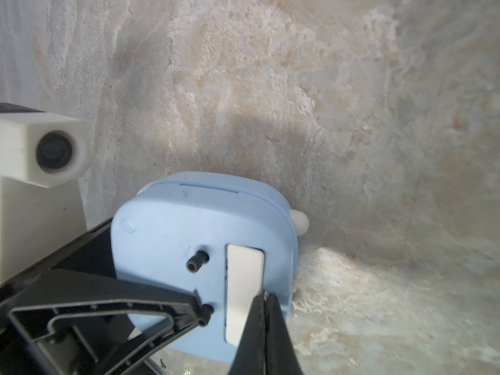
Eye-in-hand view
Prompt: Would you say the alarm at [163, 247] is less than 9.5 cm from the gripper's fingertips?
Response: Yes.

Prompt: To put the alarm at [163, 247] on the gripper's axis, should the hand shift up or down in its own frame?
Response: Up.

